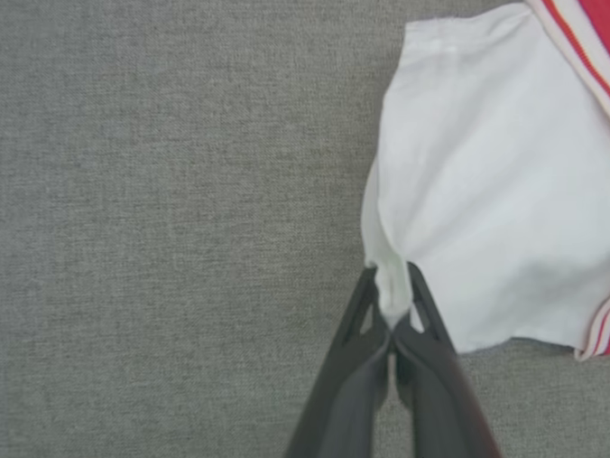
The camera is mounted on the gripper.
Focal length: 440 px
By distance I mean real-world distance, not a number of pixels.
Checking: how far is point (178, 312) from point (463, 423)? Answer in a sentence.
A string stretched from point (178, 312) to point (463, 423) would measure 0.129 meters.
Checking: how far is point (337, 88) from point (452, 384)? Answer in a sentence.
A string stretched from point (337, 88) to point (452, 384) would measure 0.138 meters.
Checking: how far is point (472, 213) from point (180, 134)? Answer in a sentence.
A string stretched from point (472, 213) to point (180, 134) would measure 0.114 meters.
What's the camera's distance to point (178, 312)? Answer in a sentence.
Point (178, 312) has a depth from the camera of 0.170 meters.
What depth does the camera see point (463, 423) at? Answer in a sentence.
The range from the camera to point (463, 423) is 0.062 meters.
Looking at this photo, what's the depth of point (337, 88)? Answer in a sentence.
By my estimate, point (337, 88) is 0.178 meters from the camera.
